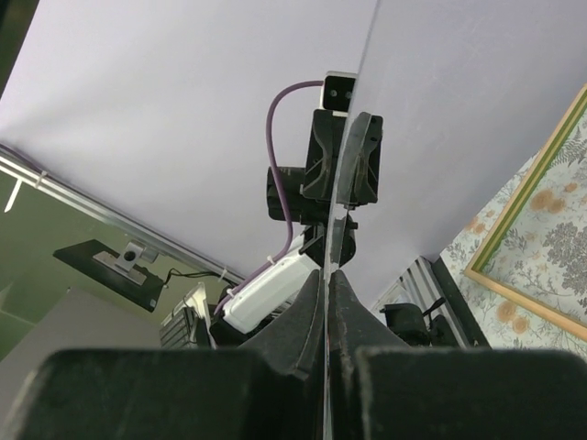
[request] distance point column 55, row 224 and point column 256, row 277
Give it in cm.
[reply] 219
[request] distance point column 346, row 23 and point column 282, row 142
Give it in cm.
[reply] 26
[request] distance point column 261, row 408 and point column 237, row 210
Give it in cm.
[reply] 88
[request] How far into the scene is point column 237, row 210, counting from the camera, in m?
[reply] 0.91
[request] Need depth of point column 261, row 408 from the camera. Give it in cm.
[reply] 4
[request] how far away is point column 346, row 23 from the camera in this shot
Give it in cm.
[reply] 73
